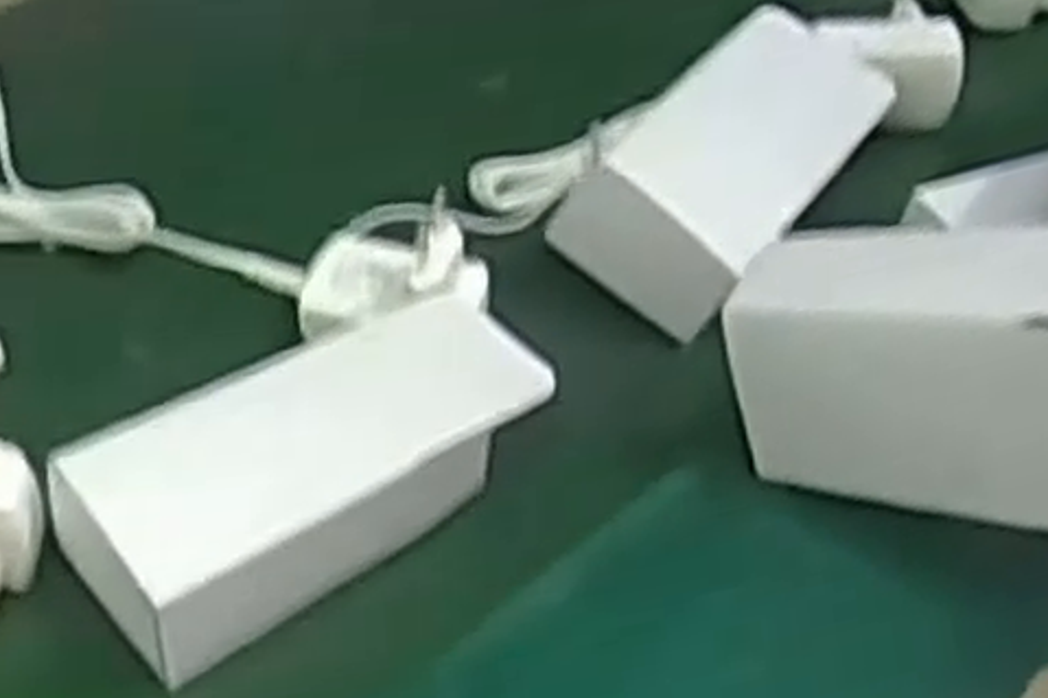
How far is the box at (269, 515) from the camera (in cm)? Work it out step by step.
Edges: (90, 592), (506, 330)
True span: about 14.9 cm
Span in pixels = sqrt((506 - 90)^2 + (592 - 330)^2) = 492 px
Focal length: about 1740 px
Distance = focal length * true span / span in pixels = 1740 * 14.9 / 492 = 52.7 cm
